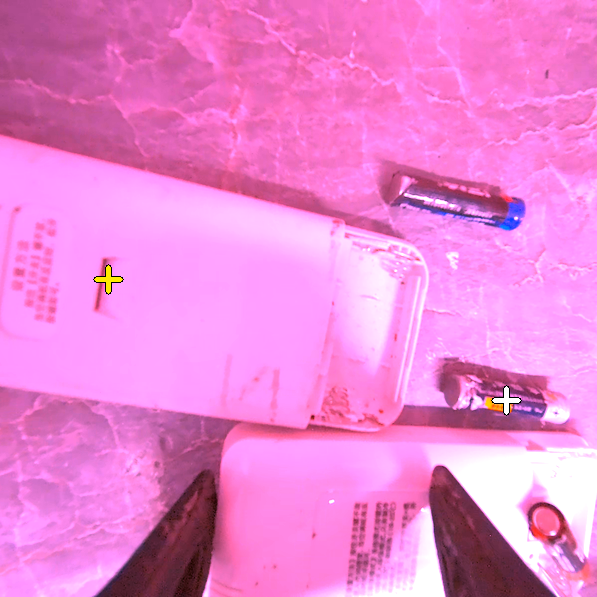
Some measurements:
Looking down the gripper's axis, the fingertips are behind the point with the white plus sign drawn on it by 2.0 centimetres.
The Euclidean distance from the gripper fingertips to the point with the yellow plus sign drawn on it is 7.5 centimetres.
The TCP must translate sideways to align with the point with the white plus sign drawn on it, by 6.0 centimetres to the right.
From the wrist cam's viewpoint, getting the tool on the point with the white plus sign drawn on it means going up.
